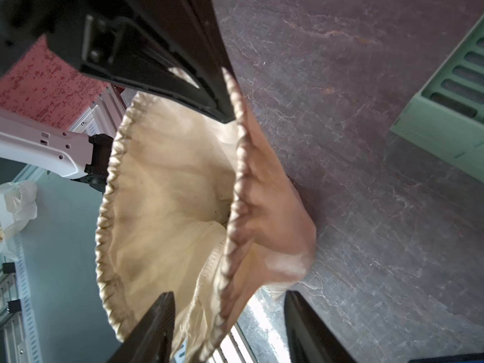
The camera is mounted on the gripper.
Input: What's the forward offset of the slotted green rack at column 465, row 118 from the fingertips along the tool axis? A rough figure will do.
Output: Around 18 centimetres to go.
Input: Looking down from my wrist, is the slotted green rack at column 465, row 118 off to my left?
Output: No.
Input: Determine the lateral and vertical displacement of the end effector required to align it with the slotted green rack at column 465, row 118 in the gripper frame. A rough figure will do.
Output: It's 26 centimetres to the right and 4 centimetres up.
